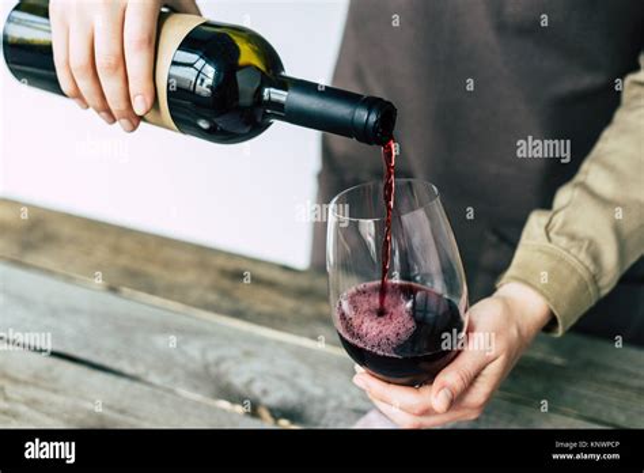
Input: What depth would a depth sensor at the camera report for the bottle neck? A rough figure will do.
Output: 71 centimeters
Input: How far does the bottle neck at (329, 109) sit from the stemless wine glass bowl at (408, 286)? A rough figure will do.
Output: 12 centimeters
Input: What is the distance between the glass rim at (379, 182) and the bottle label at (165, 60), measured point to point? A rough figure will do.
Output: 17 centimeters
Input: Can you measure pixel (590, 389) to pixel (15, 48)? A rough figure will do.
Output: 48 centimeters
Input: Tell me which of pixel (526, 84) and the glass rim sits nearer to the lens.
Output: the glass rim
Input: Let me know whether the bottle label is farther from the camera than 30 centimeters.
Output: yes
